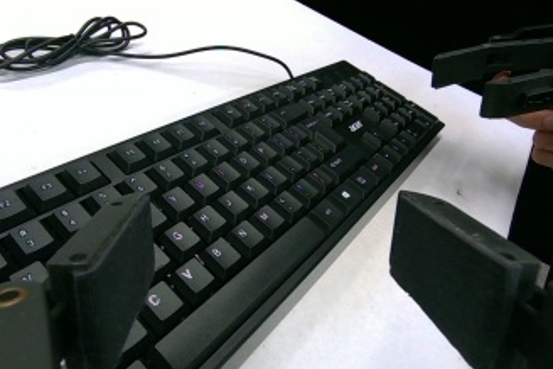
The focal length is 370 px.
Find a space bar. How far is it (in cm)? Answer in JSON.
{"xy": [182, 349], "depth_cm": 14.2}
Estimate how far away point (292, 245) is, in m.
0.195
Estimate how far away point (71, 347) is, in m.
0.068
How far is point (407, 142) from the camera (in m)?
0.309
